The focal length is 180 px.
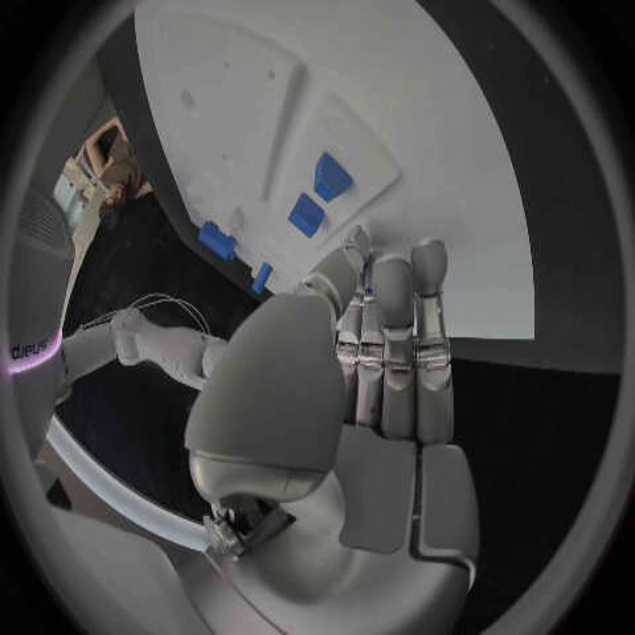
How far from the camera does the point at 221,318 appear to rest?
112.2cm

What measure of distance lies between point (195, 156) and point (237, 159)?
6.6 cm

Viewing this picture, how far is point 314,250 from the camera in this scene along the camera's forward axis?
7.07 inches

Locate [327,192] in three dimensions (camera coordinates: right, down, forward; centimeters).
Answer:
(0.4, -5.3, 8.6)

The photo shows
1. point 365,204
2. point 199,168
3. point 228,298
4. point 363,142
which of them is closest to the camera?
point 363,142

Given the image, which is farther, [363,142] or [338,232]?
[338,232]

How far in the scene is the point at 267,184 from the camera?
12.6 cm

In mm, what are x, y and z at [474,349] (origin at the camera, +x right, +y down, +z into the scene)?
(207, 34, 185)

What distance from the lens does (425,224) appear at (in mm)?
96

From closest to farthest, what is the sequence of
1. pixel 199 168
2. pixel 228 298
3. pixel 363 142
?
pixel 363 142 < pixel 199 168 < pixel 228 298

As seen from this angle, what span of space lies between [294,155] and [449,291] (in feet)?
0.48

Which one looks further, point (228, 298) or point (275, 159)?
point (228, 298)

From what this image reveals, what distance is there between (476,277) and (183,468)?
5.853ft

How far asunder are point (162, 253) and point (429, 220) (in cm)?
135.1

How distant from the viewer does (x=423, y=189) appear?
7.9 cm

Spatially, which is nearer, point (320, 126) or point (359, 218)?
point (320, 126)

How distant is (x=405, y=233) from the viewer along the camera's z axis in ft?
0.36

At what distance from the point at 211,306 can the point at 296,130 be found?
123.9 centimetres

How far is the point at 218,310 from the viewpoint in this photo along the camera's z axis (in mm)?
1116

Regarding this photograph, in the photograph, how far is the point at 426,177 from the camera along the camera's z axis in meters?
0.07

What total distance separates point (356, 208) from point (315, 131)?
0.05 metres

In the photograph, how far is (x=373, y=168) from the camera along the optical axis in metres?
0.08

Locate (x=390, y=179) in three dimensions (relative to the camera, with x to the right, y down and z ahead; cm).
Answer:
(3.7, -5.9, 8.0)
